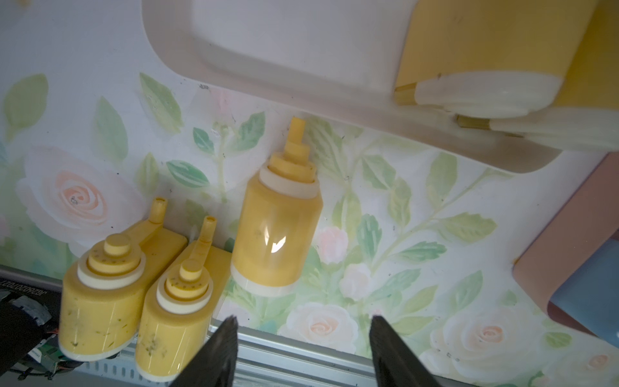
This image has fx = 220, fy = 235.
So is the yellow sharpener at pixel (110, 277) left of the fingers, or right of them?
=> That's left.
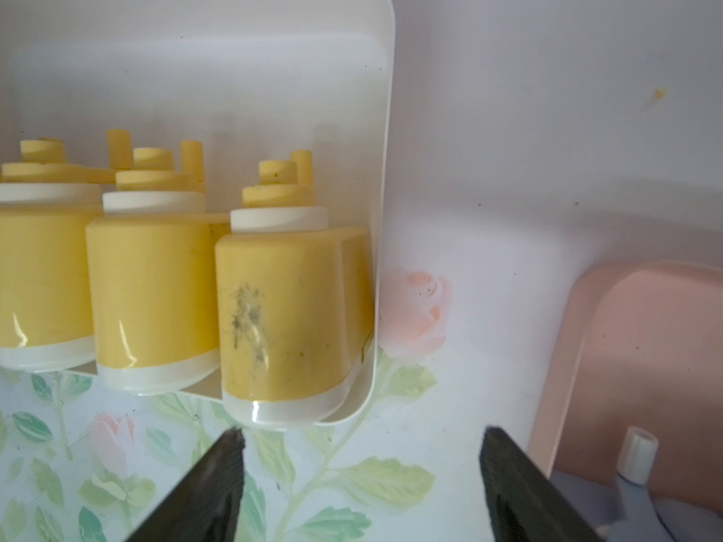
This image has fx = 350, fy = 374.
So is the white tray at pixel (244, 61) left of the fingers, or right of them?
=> That's left.
